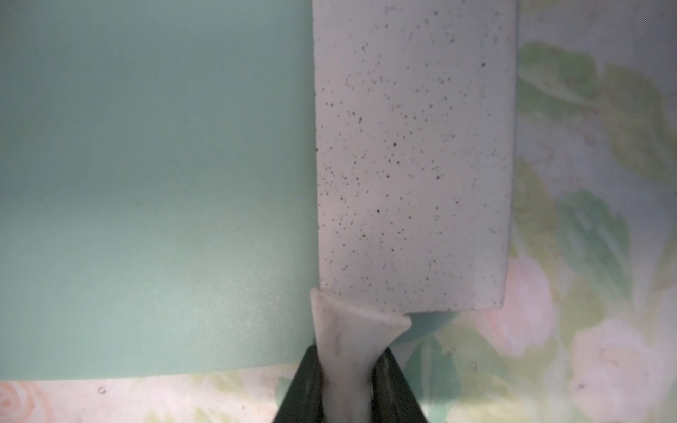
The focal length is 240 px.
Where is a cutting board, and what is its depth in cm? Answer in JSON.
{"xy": [147, 183], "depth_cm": 9.4}
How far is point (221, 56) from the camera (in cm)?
8.7
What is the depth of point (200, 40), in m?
0.086
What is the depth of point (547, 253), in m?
0.092
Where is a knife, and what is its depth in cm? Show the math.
Location: (414, 153)
Opposite edges: (318, 210), (510, 212)
Apparent size = √((510 - 318)² + (212 - 210)²) = 192 px
True size ≈ 6.8 cm
Depth = focal length · true size / apparent size = 240 · 6.8 / 192 = 8.5 cm
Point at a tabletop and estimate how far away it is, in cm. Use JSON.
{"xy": [587, 183], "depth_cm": 8.8}
